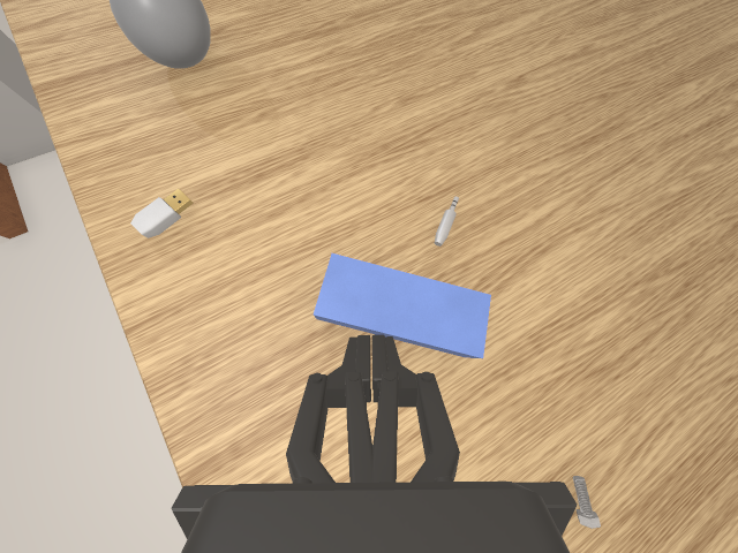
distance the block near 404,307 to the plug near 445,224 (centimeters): 7.2
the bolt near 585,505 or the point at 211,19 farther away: point at 211,19
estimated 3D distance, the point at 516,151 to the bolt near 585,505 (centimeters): 24.0
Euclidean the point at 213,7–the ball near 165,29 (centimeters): 9.2
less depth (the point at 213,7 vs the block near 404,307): block near 404,307
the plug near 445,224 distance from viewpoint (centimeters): 19.2
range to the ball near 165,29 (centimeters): 17.8
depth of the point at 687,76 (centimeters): 26.5
